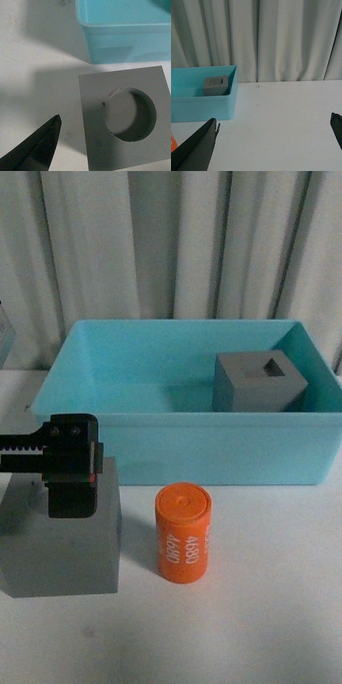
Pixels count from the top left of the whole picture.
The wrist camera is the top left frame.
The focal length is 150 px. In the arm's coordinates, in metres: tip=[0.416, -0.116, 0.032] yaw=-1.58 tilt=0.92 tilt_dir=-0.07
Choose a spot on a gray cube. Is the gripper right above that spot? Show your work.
Gray cube: pixel (96, 91)
Going straight down, the gripper lands at: (108, 124)
Offset right in the image: about -0.013 m
Offset up in the image: about 0.029 m
Image right, in the arm's axes = (cos(yaw), sin(yaw)) = (cos(-1.58), sin(-1.58)) = (-0.009, -1.000)
Image up, in the arm's axes = (-sin(yaw), cos(yaw)) = (1.000, -0.009)
Move = offset right * image right + offset up * image up = -0.013 * (-0.009, -1.000) + 0.029 * (1.000, -0.009) = (0.029, 0.013) m
Goal = tip + move = (0.416, -0.116) + (0.029, 0.013) = (0.445, -0.103) m
Length of the move = sqrt(0.029^2 + 0.013^2) = 0.032 m
Lined up (within 0.02 m)? 0.032 >= 0.02, so no
